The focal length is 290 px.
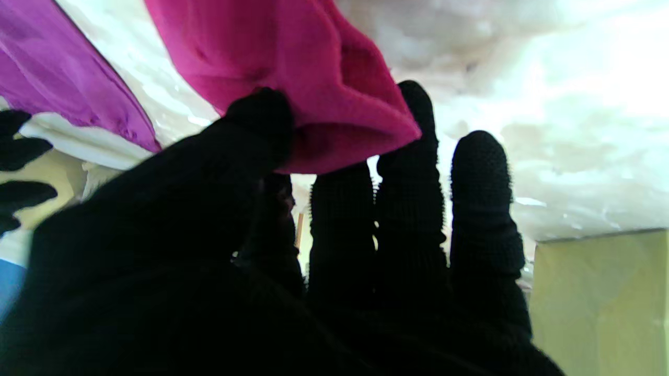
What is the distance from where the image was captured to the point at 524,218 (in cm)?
21.5

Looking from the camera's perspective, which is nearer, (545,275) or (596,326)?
(596,326)

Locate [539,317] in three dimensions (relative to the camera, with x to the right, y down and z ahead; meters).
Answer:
(0.164, 0.109, 0.230)

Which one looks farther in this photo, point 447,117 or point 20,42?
point 20,42

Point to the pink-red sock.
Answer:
(293, 67)

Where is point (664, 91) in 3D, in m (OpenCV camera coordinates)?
(0.108, -0.031, 0.091)

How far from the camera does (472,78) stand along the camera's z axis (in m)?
0.115

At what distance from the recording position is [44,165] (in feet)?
2.222

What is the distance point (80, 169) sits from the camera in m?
0.698

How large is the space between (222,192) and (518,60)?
10.7 cm

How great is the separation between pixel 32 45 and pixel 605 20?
370 millimetres

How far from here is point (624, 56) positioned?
86 millimetres

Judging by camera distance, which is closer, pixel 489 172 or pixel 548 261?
pixel 489 172

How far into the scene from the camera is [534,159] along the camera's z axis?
0.148m

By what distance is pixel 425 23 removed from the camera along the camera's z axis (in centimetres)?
10.0

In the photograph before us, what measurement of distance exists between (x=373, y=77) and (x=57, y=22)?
0.222m

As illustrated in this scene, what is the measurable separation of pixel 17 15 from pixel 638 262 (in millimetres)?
437

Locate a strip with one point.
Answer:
(63,78)

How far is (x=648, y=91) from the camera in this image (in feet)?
0.307
